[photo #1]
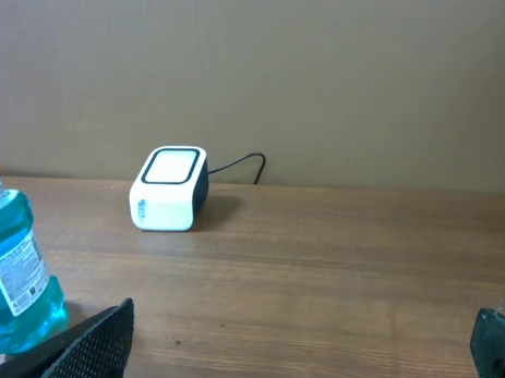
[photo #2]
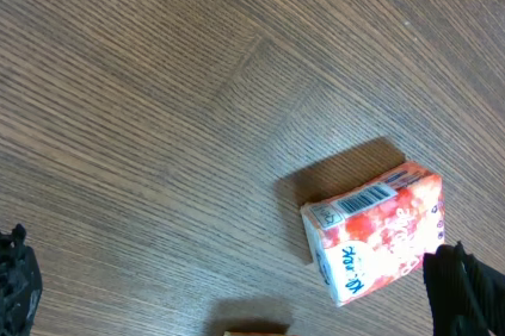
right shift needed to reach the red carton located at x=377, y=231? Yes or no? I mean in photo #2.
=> Yes.
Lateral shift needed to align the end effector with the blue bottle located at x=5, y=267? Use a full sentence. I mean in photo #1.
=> The arm's lateral step to align the jaws with the blue bottle located at x=5, y=267 is 9.4 inches left.
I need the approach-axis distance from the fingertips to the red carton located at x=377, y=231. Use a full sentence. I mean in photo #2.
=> Along where the gripper points, the separation between its tips and the red carton located at x=377, y=231 is 3.2 inches.
